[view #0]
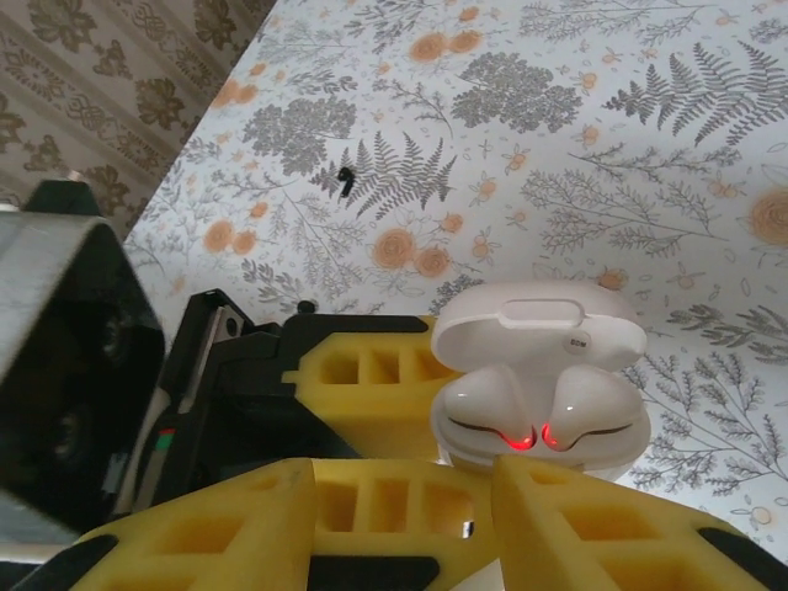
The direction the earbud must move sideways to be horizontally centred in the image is left.
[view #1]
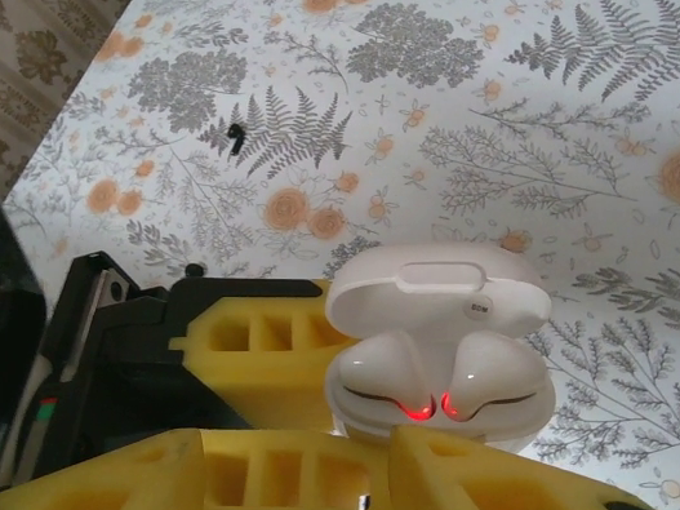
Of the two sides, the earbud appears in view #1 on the right.
